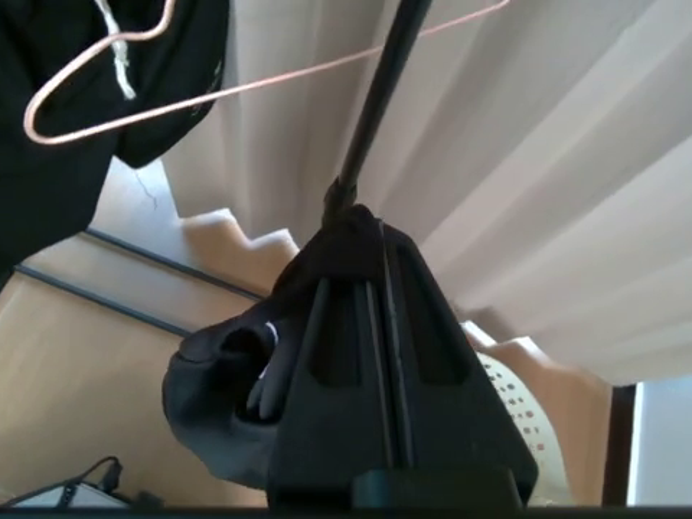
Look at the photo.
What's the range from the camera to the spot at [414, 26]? 298 mm
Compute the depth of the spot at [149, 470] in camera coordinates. 1113 mm
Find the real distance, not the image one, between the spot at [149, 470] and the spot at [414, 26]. 1172 mm
